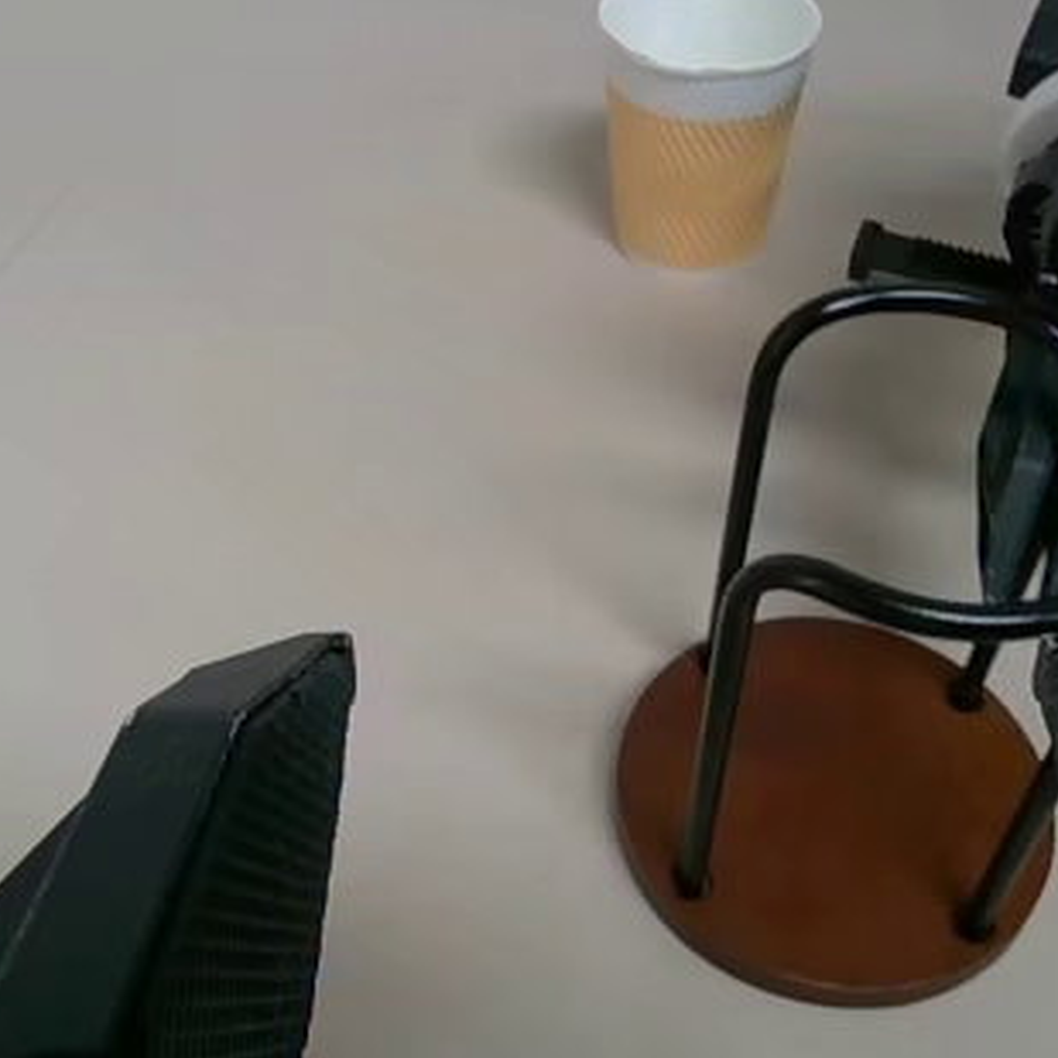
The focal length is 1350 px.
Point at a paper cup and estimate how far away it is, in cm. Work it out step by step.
Position in the image: (703, 159)
Endpoints: (611, 116), (792, 116)
Size in the image = 792 - 611 = 181 px
True size ≈ 5.9 cm
Depth = focal length · true size / size in the image = 1350 · 5.9 / 181 = 44.0 cm
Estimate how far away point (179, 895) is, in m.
0.066
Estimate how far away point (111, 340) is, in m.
0.455
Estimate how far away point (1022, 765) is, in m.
0.329
